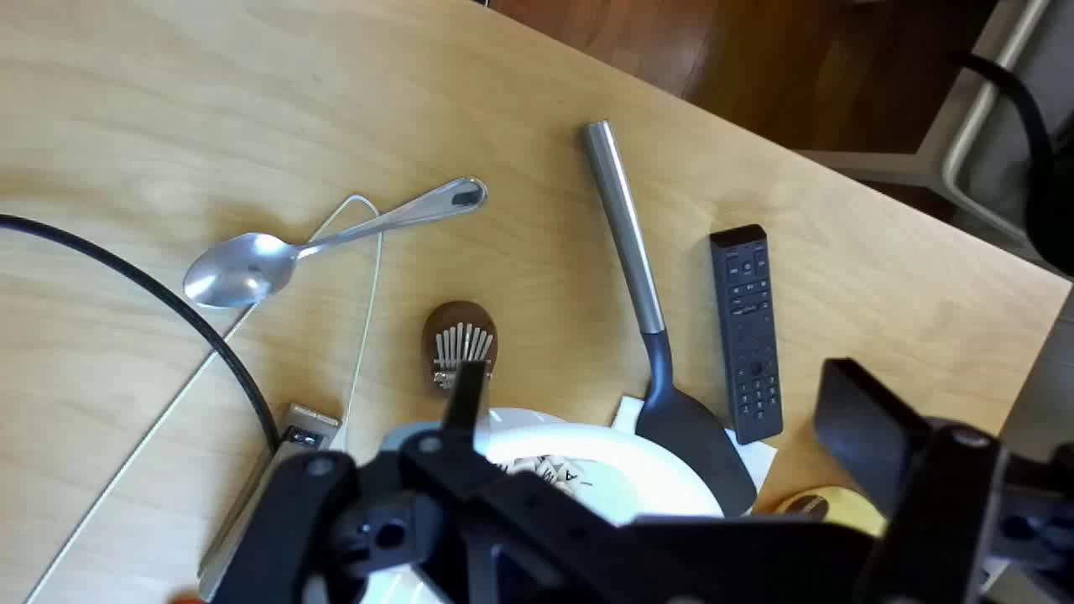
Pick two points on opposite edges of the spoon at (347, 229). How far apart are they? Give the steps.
Physical size ~ 19.2 cm
Opposite edges: (186, 293), (476, 179)
Apparent size = sqrt((476 - 186)**2 + (293 - 179)**2) = 312 px
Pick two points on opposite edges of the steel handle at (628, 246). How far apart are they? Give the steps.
Physical size ~ 16.4 cm
Opposite edges: (595, 122), (652, 333)
Apparent size = sqrt((652 - 595)**2 + (333 - 122)**2) = 219 px
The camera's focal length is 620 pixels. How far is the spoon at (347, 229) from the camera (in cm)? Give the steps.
Depth = focal length * physical size / apparent size = 620 * 19.2 / 312 = 38.2 cm
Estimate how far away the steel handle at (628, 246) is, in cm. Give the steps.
Depth = focal length * physical size / apparent size = 620 * 16.4 / 219 = 46.4 cm
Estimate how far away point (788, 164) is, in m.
0.494
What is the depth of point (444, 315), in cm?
43.1
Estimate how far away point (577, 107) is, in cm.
43.4
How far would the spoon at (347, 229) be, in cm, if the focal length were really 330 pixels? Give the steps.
Depth = focal length * physical size / apparent size = 330 * 19.2 / 312 = 20.3 cm
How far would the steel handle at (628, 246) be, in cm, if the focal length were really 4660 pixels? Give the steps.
Depth = focal length * physical size / apparent size = 4660 * 16.4 / 219 = 349.0 cm
